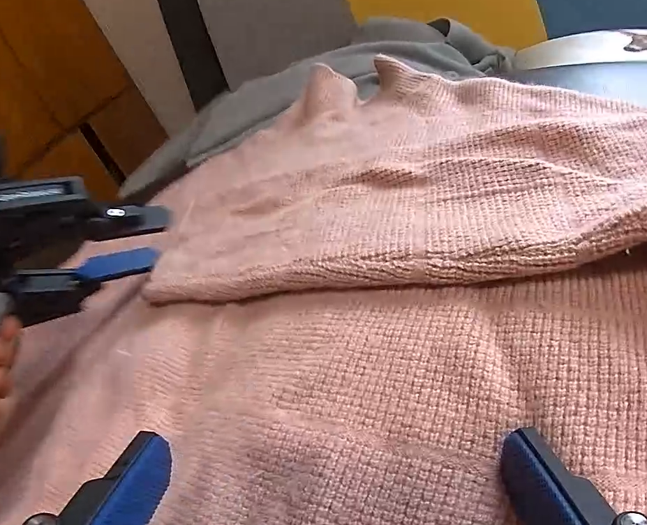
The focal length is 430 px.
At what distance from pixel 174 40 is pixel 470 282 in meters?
1.201

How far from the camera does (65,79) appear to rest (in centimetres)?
112.8

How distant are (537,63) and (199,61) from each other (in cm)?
85.3

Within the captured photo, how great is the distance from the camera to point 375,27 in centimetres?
73.5

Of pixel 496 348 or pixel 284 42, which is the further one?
pixel 284 42

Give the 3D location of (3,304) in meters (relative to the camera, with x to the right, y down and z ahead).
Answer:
(-0.185, 0.019, 0.199)

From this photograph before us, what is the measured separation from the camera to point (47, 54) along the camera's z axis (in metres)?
1.067

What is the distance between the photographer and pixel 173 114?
1.413 m

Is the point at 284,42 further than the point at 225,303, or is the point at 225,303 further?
the point at 284,42

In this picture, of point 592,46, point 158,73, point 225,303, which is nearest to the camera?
point 225,303

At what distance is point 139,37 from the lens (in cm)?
124.4

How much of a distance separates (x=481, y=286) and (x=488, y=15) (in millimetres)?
788

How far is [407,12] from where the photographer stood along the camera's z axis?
762 millimetres

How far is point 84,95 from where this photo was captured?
1183 millimetres

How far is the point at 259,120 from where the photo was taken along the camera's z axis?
2.410ft

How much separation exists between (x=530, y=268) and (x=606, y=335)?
0.039m

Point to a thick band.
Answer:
[475, 200]

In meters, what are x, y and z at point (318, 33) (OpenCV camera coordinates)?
(-0.013, -0.521, 0.878)
